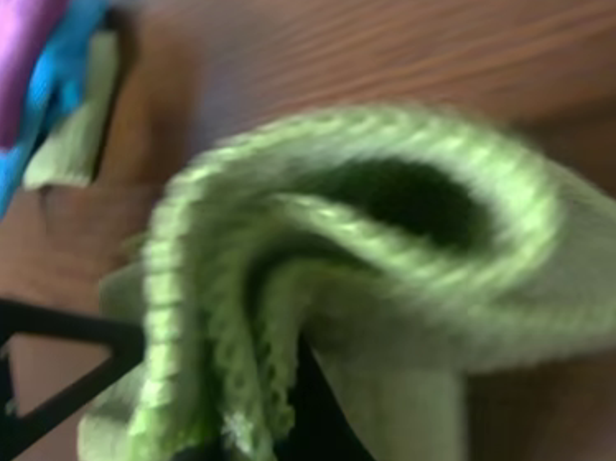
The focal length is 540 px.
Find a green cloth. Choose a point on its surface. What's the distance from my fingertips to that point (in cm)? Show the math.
Where the fingertips would meet: at (250, 373), depth ≈ 9.5 cm
Green cloth: at (61, 165), depth ≈ 35.3 cm
Forward = object depth − fingertip depth = 35.3 − 9.5 = 25.8 cm
Right of the fingertips ≈ -12.6 cm
Down from the fingertips ≈ -4.3 cm
Distance = √(forward² + right² + down²) = √(25.8² + (-12.6)² + (-4.3)²) = 29.0 cm
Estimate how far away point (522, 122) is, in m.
0.161
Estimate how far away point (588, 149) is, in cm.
14.6
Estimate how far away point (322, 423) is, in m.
0.062
